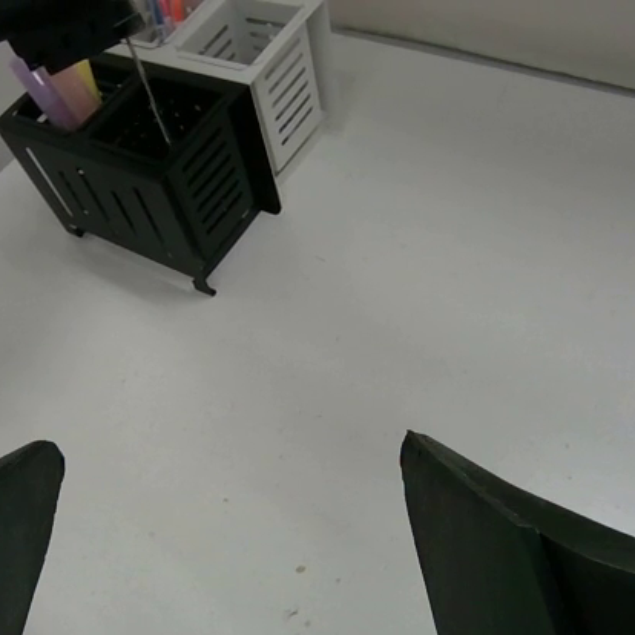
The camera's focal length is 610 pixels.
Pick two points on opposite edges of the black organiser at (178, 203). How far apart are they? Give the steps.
Physical size ~ 15.2 cm
Edges: (105, 237), (180, 71)
Apparent size = sqrt((180 - 105)**2 + (237 - 71)**2) = 182 px
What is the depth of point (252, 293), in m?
0.504
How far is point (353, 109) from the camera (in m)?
0.589
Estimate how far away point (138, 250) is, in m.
0.526
